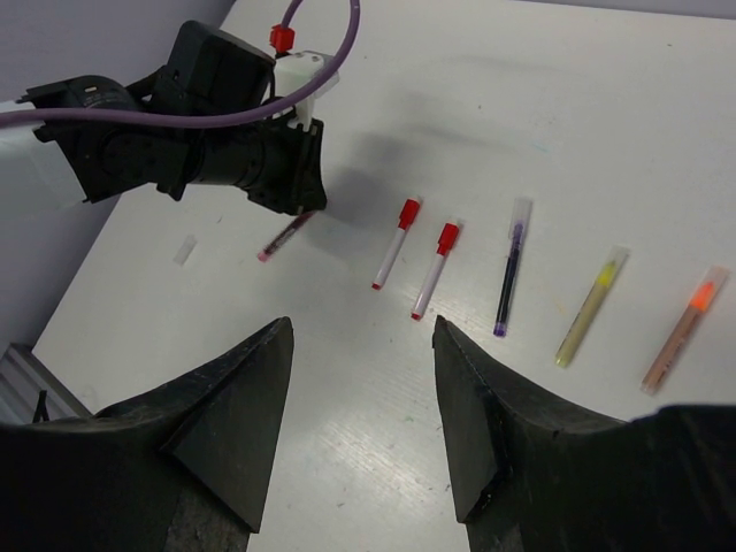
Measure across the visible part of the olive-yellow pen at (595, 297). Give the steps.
Actual size: about 12.2 cm
Endpoints: (559, 365), (622, 247)
Apparent size = sqrt((622 - 559)^2 + (365 - 247)^2) = 134 px
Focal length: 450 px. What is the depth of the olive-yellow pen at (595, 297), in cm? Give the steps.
Distance = focal length * actual size / apparent size = 450 * 12.2 / 134 = 41.0 cm
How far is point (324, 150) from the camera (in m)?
0.576
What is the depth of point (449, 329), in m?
0.127
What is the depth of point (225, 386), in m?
0.088
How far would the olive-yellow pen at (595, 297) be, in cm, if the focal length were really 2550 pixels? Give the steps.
Distance = focal length * actual size / apparent size = 2550 * 12.2 / 134 = 232.2 cm
